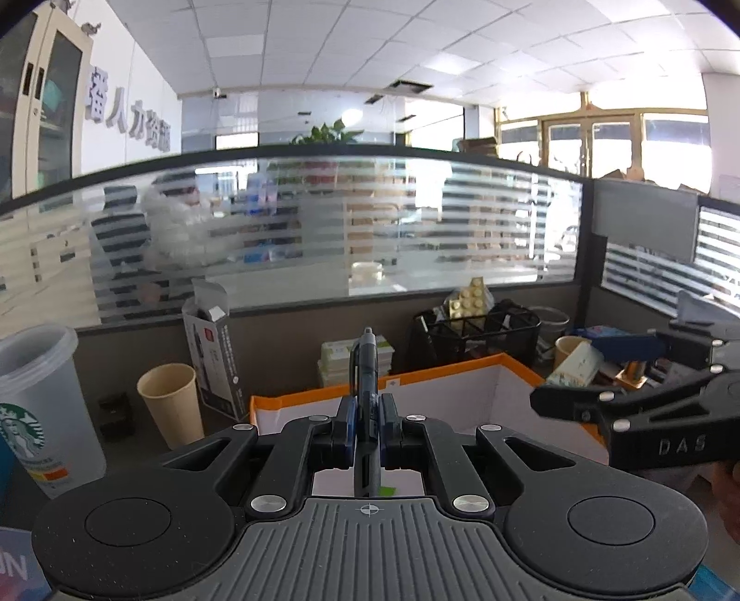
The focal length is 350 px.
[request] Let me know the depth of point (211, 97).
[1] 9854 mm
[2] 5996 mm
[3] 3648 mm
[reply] [3]
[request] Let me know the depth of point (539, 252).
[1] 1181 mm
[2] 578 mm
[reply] [2]
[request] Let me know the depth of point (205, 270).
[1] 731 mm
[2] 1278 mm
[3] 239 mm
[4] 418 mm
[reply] [4]
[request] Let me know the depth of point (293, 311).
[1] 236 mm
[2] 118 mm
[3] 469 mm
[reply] [3]
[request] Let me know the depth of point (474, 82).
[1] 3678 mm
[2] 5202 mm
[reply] [1]
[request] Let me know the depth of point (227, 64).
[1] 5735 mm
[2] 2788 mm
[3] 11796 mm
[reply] [2]
